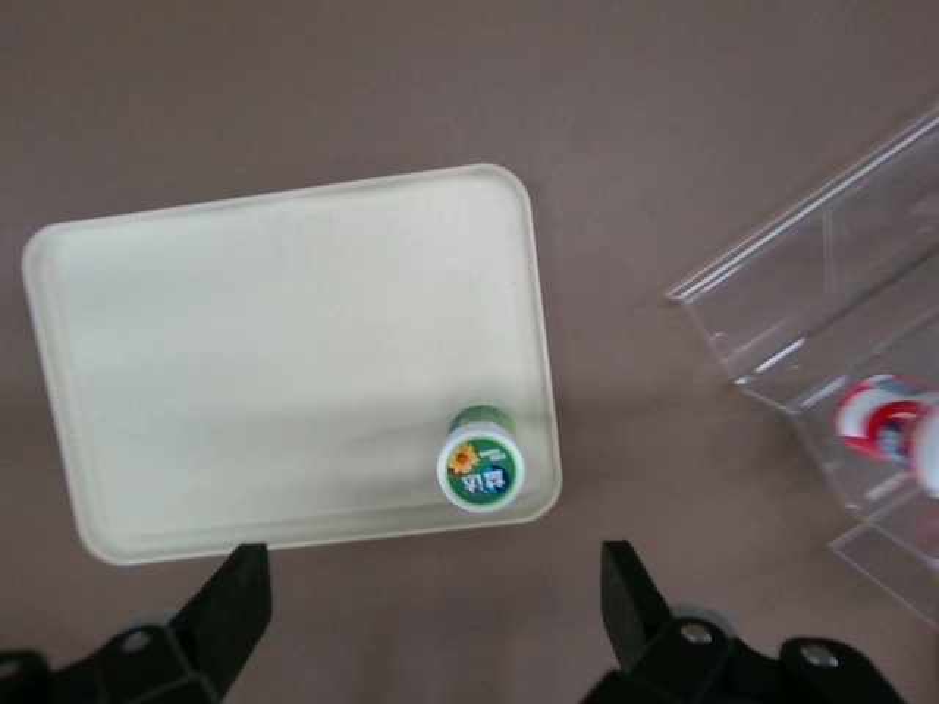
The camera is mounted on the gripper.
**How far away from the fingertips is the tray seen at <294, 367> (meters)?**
0.315 meters

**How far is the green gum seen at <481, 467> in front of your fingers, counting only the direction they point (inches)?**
6.8 inches

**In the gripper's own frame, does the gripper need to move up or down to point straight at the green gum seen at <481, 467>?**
Down

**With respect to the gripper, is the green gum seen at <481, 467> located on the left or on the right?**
Right

